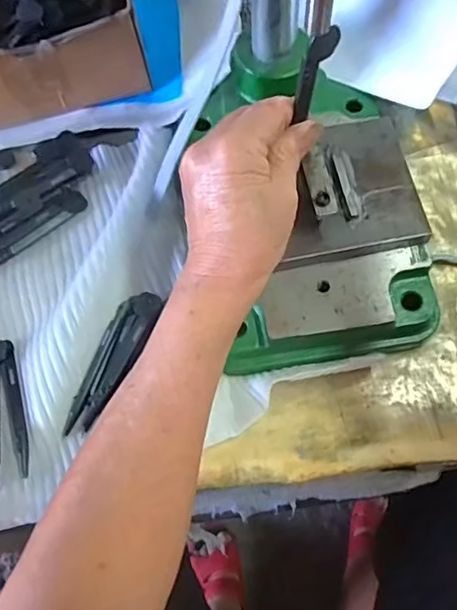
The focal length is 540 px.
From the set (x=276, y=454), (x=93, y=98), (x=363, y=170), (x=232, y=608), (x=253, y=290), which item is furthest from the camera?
(x=232, y=608)

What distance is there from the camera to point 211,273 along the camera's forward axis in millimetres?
289

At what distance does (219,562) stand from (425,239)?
61.6 cm

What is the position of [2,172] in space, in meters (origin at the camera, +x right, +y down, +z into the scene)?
(-0.175, -0.100, 0.448)

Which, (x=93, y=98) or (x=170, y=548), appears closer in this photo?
(x=170, y=548)

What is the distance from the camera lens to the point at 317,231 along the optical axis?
35.8 centimetres

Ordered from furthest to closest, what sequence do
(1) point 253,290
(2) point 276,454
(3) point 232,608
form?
(3) point 232,608
(2) point 276,454
(1) point 253,290

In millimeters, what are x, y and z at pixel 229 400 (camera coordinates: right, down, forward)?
(2, 65, 359)

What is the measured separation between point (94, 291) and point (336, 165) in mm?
186

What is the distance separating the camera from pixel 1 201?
0.42 meters

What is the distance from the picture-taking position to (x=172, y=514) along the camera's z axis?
25.7 centimetres

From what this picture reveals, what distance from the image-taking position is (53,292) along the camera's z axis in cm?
40.0

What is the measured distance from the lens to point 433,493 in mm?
517

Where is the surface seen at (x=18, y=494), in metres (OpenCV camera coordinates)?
(-0.127, 0.117, 0.330)

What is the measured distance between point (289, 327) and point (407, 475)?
0.12 metres

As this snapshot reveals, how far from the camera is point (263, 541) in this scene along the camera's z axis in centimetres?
81.1

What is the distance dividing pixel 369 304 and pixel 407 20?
0.21 metres

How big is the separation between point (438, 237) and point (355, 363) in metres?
0.14

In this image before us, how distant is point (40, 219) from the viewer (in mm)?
419

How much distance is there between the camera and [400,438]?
33.9 cm

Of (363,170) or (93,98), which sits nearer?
(363,170)

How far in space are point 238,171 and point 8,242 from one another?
20.7cm

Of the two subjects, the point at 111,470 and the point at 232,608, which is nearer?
the point at 111,470
